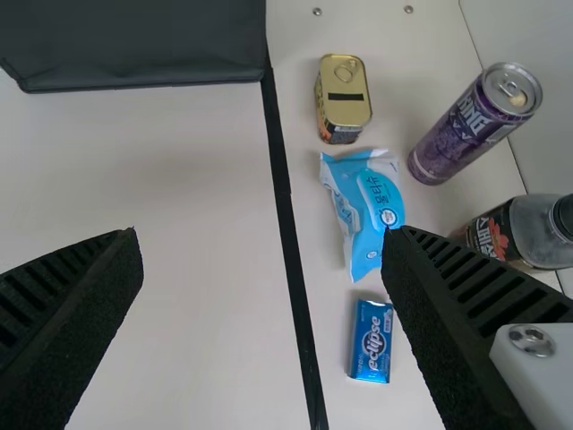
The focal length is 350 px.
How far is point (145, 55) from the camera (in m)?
0.394
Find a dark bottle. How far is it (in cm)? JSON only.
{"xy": [510, 233], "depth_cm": 30.2}
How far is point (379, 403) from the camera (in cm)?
35.1
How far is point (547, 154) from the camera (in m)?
0.413
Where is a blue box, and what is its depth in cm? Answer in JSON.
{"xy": [372, 340], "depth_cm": 35.2}
